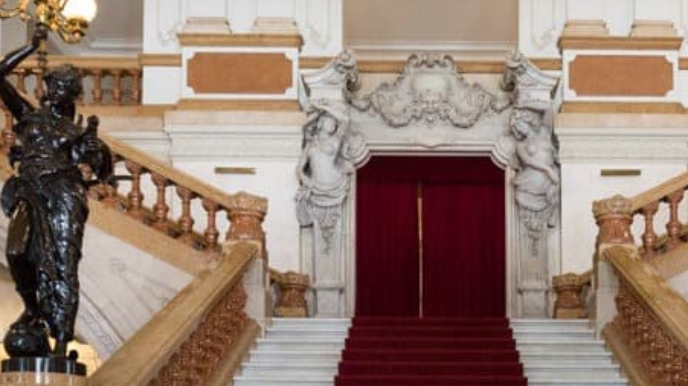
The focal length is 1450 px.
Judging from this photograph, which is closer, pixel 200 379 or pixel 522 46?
pixel 200 379

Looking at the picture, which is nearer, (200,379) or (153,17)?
(200,379)

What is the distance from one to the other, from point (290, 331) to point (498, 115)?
4.44 m

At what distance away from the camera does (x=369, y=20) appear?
18.6m

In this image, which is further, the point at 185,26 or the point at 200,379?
the point at 185,26

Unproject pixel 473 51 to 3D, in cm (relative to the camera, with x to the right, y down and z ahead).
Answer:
(165, -180, 1850)

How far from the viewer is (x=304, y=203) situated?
47.7 ft

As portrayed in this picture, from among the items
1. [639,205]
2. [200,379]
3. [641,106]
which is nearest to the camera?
[200,379]

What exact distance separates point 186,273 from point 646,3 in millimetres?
6466

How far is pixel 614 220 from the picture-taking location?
11018 mm

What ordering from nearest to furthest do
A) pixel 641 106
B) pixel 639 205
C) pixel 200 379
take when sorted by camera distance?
pixel 200 379, pixel 639 205, pixel 641 106

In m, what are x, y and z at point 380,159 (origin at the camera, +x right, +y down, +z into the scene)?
(0.38, -0.35, 15.09)

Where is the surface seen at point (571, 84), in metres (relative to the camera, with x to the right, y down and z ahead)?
(2.30, -1.10, 14.69)

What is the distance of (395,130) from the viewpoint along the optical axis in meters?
14.9

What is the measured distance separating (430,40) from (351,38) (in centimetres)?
101

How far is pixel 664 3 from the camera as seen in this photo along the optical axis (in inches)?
588

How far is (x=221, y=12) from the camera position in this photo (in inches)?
594

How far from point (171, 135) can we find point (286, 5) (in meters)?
1.81

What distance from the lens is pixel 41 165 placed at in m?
6.81

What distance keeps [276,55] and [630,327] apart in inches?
235

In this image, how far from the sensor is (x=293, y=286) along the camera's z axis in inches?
503

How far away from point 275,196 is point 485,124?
89.9 inches

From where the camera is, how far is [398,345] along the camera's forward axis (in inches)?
438
